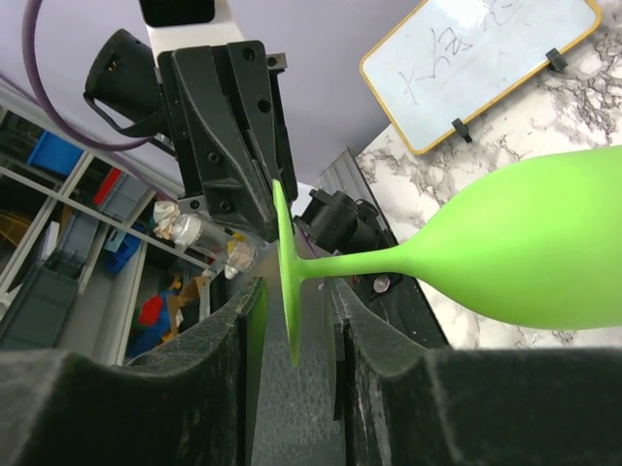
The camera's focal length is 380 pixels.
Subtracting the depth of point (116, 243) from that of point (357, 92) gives -1.92 m.
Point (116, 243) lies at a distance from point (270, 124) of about 2.84 m.
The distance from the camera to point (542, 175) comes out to 0.15 m.
